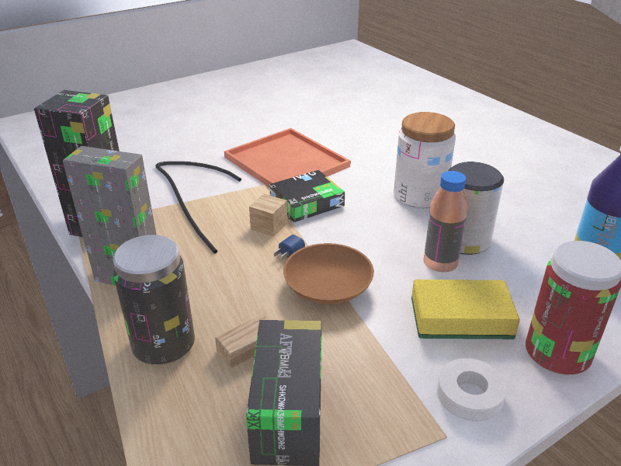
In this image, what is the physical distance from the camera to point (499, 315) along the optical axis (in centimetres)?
69.9

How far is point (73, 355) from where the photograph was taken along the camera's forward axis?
1.595 meters

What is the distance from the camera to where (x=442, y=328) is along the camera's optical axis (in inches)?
27.61

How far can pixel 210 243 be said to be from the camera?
0.853 m

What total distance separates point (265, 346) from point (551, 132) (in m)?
0.807

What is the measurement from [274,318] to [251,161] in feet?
1.303

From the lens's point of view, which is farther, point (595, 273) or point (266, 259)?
point (266, 259)

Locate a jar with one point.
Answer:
(574,307)

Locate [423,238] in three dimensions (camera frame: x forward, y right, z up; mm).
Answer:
(876, 162, -8)

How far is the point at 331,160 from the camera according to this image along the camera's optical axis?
41.81 inches

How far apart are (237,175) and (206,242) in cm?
18.8

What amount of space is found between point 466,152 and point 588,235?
1.273 ft

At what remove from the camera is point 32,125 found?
118.6cm

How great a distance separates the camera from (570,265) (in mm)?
606

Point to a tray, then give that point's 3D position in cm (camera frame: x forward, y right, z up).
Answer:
(285,157), at (107.2, -4.4, 13.3)

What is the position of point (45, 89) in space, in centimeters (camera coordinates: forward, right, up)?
(123.5, -53.7, 29.0)

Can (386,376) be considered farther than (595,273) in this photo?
Yes

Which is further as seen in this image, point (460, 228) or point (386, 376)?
point (460, 228)

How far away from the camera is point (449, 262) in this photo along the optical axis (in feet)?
2.638
